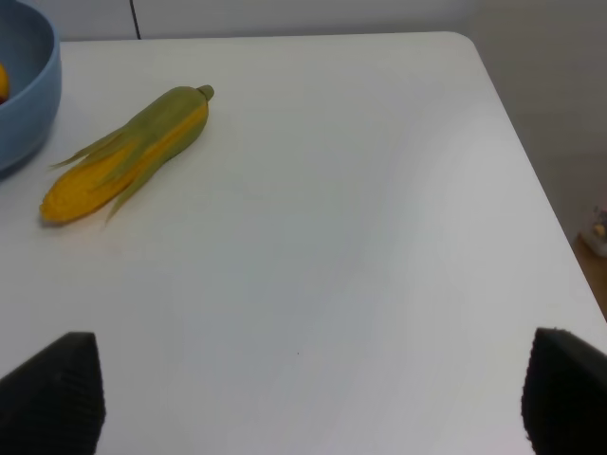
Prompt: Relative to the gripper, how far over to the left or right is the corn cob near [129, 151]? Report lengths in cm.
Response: 14.7 cm left

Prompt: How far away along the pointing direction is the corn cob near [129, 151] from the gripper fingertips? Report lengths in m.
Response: Roughly 0.372 m

